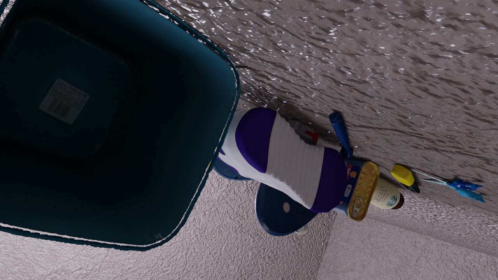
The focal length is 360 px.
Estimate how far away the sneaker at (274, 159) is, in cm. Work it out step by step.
Edges: (228, 128), (345, 187)
Physical size across the view ≈ 18.1 cm
Size in the image = sqrt((345 - 228)^2 + (187 - 128)^2) = 131 px
Depth = focal length * physical size / size in the image = 360 * 18.1 / 131 = 49.7 cm
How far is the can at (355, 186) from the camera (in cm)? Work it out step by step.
Edges: (364, 159), (354, 220)
Physical size across the view ≈ 10.4 cm
Size in the image = sqrt((364 - 354)^2 + (220 - 159)^2) = 62 px
Depth = focal length * physical size / size in the image = 360 * 10.4 / 62 = 60.4 cm
